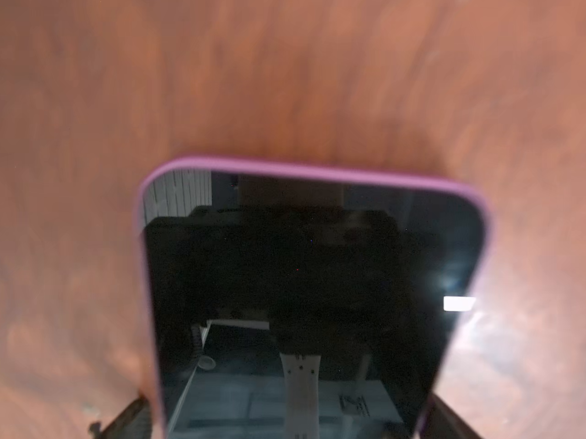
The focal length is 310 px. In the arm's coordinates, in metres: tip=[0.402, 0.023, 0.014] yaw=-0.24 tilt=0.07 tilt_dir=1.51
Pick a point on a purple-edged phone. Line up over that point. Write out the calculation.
Purple-edged phone: at (306, 281)
Going straight down, the gripper lands at: (287, 403)
Error right in the picture ≈ 0.005 m
Error up in the picture ≈ 0.043 m
Picture right, in the arm's axes = (cos(yaw), sin(yaw)) = (cos(-0.24), sin(-0.24)) = (0.971, -0.238)
Picture up, in the arm's axes = (-sin(yaw), cos(yaw)) = (0.238, 0.971)
Move = error right × picture right + error up × picture up = 0.005 × (0.971, -0.238) + 0.043 × (0.238, 0.971) = (0.015, 0.041) m
Target = tip + move = (0.402, 0.023) + (0.015, 0.041) = (0.417, 0.064) m
Distance to move = √(0.015² + 0.041²) = 0.044 m
Lined up before the move (within 0.02 m)? 0.044 ≥ 0.02, so no
